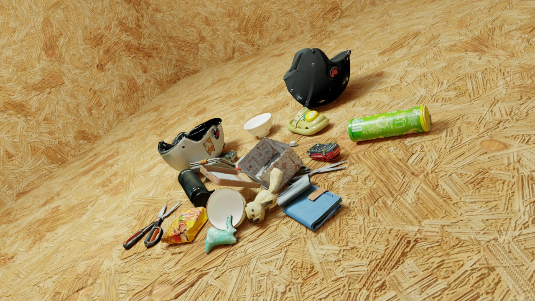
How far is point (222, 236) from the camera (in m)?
0.96
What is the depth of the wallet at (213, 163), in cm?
134.0
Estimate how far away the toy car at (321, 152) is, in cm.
112.1
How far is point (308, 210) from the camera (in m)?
0.90
